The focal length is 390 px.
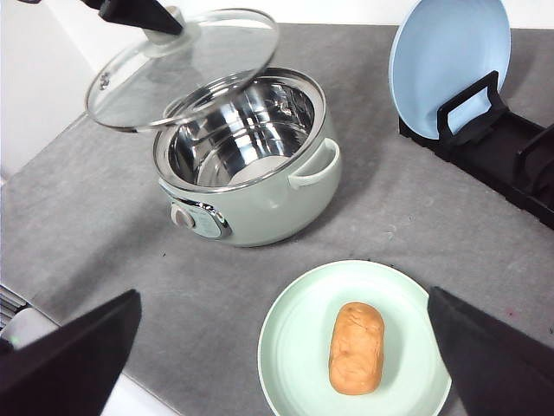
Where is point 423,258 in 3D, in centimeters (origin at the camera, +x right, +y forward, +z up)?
(16.8, 47.5, -6.3)

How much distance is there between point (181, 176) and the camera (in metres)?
0.52

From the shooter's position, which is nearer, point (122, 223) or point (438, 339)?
point (438, 339)

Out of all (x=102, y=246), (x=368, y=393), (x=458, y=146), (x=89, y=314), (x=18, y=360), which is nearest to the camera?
(x=18, y=360)

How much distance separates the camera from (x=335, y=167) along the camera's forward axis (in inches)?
18.55

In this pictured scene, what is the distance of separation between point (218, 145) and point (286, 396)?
13.95 inches

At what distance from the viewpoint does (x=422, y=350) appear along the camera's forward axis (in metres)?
0.41

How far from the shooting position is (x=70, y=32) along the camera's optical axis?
1434 mm

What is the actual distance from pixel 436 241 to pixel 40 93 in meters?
1.49

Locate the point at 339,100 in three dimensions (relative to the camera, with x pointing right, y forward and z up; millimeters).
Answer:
(98, 703, 192)

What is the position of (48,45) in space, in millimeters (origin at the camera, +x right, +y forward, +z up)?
(-841, 1394, 573)

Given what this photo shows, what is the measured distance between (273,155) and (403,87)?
21.1 cm

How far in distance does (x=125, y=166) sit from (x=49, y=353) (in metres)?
0.72

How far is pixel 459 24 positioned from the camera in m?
0.53

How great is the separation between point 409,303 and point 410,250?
76mm

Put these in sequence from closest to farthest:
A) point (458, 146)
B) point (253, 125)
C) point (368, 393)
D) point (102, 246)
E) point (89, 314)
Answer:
1. point (89, 314)
2. point (368, 393)
3. point (458, 146)
4. point (253, 125)
5. point (102, 246)

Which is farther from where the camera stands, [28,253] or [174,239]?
[28,253]

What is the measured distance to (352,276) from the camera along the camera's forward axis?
0.47m

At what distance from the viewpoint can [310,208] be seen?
49.7 cm

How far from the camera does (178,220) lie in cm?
50.0

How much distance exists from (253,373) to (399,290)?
0.624 ft

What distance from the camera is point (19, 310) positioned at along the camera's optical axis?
23.55 inches

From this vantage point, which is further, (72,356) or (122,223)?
(122,223)
